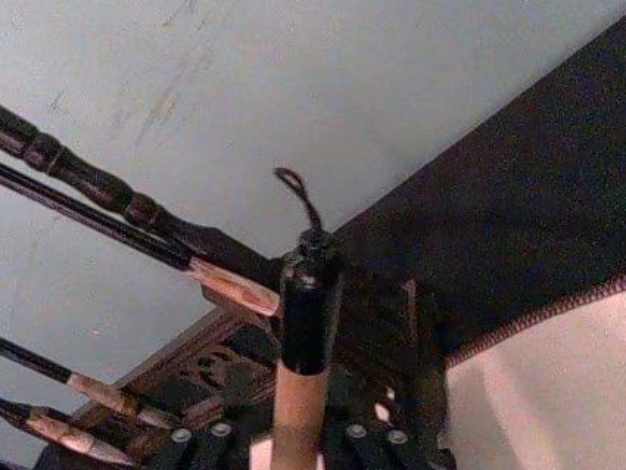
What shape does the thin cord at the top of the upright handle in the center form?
A narrow loop
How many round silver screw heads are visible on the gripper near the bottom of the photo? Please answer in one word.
Four
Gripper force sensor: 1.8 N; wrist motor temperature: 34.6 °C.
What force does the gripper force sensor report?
The gripper force sensor reports a force of 1.8 N.
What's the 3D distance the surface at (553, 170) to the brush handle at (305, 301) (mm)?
199 millimeters.
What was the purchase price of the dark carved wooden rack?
The price of the rack cannot be determined from the photo.
